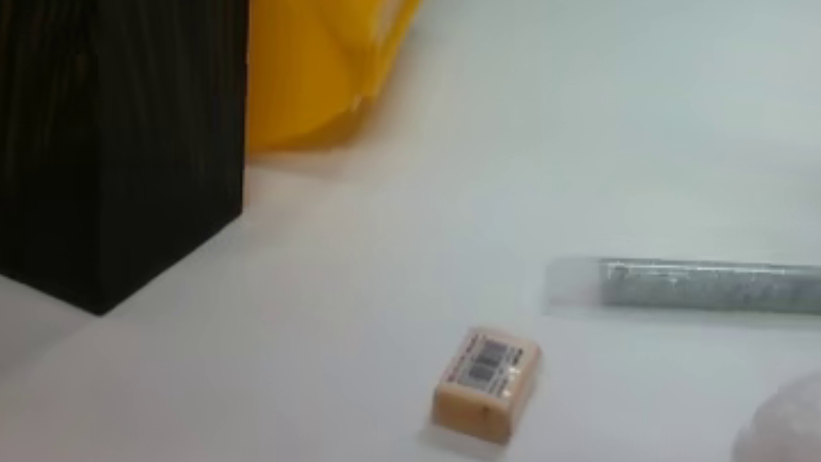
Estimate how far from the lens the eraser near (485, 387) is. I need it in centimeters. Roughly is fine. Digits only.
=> 38
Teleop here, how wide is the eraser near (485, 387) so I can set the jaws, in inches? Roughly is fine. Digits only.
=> 1
